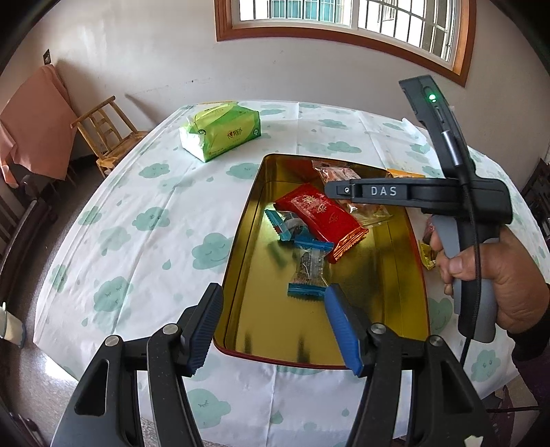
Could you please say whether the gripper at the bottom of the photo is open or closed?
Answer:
The gripper is open.
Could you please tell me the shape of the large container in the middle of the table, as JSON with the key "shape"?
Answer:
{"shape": "rectangular with rounded corners"}
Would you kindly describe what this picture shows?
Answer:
A hand holds a grey and black device over a patterned table, where a container holds several small packets and a pair of black gripper fingers reaches in from the bottom.
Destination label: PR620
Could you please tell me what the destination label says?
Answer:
It says PR620.
Give the depth of the red packet located at [319, 220] relative to the camera. (Unit: millimeters) Answer in JSON.
Answer:
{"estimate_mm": 240}
